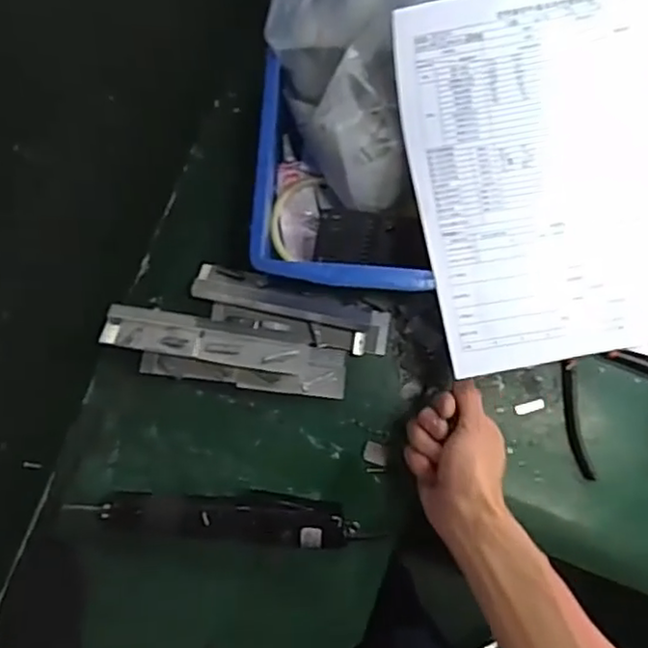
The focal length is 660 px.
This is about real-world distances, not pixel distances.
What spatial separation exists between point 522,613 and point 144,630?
32.3 centimetres

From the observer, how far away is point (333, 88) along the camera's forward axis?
524mm

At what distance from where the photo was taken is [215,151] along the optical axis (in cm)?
61.2

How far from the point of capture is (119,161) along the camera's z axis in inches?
27.26

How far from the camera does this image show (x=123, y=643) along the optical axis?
0.562 meters

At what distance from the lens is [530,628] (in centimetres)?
42.6

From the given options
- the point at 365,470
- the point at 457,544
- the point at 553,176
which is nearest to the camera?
the point at 457,544

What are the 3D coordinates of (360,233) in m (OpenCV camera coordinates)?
(0.031, -0.078, 0.566)

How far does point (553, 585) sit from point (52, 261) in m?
0.520

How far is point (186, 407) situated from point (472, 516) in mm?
268

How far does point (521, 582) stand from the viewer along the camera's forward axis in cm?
43.9

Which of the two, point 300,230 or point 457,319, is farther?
point 300,230

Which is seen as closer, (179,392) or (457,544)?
(457,544)

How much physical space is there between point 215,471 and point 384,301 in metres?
0.214

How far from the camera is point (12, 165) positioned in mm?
619

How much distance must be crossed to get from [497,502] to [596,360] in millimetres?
192

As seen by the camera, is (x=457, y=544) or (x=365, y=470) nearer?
(x=457, y=544)

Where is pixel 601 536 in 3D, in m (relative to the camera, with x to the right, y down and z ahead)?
(0.241, 0.185, 0.572)

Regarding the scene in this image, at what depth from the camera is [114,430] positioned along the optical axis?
0.586m

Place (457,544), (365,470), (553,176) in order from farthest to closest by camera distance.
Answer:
(365,470)
(553,176)
(457,544)

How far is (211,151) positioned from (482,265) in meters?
0.272

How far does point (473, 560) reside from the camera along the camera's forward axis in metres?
0.465

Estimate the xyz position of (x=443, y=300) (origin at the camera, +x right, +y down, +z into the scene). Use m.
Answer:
(0.094, -0.019, 0.518)
